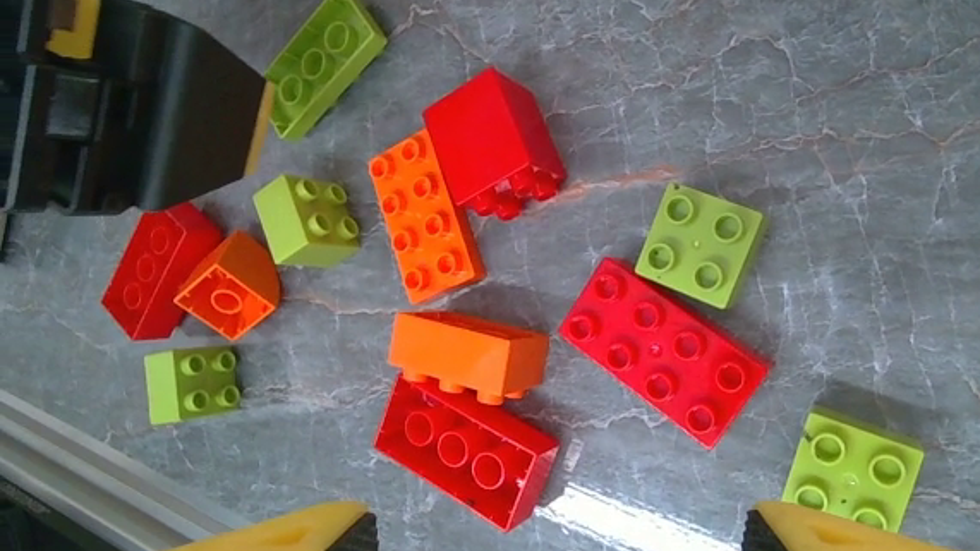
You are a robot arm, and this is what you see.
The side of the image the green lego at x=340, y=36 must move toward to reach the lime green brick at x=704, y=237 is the right.
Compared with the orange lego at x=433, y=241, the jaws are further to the right in the image.
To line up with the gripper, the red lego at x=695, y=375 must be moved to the left in this image.
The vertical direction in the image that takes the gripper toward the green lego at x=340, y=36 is up.
